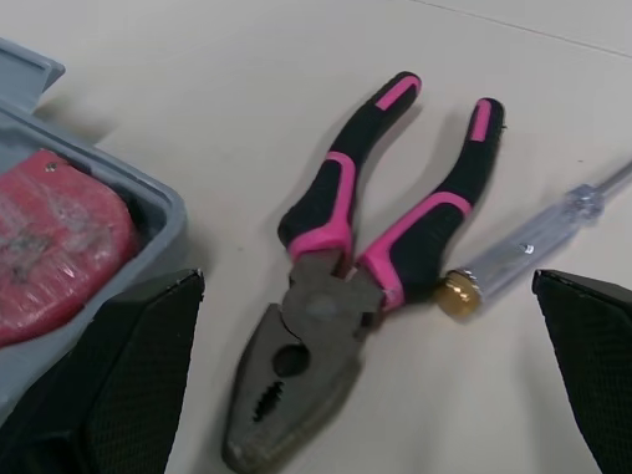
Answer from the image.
distance from camera to pixel 0,299, in centimetres? Just the number. Answer: 12.7
distance from camera to the pliers seen at 352,279, in centimetres? Just the number. Answer: 13.6
distance from camera to pixel 475,234, in centimetres? Just the number. Answer: 15.9
distance from camera to pixel 329,147, in centimetres? Just the number. Answer: 18.9
distance from camera to pixel 506,371, in centimetres? Just the number. Answer: 12.8
distance from camera to pixel 544,224, in centimetres? Just the number. Answer: 15.8
Pixel 288,91 is how far from the camera, in centimetres? Just the number. Answer: 21.3
How far away does pixel 157,304 sit from the point where this was shot, in centimetres? Just the number. Answer: 7.9
